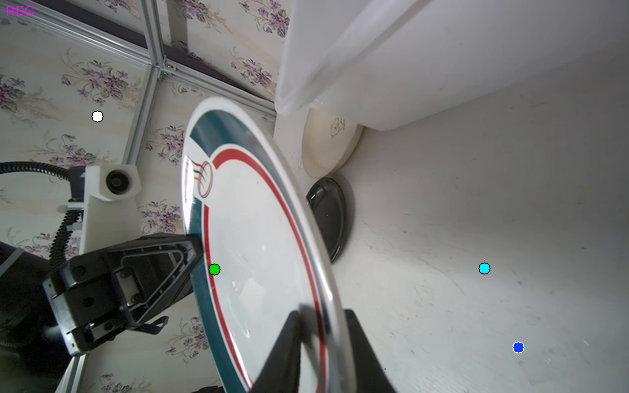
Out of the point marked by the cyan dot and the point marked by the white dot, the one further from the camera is the point marked by the white dot.
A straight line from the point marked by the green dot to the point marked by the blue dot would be 8.8 in long.
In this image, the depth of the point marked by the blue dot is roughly 5.8 in.
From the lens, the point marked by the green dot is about 6.9 in away.
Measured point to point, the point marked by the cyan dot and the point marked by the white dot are 35.8 in apart.
